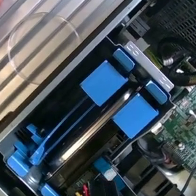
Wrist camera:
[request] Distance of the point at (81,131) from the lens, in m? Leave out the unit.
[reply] 0.203
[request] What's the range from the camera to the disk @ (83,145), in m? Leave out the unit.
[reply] 0.196
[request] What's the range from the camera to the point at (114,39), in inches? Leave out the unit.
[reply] 8.8
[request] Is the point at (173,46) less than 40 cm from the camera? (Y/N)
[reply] Y
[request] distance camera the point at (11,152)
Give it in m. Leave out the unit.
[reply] 0.208
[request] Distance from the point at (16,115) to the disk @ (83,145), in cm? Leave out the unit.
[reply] 5.4
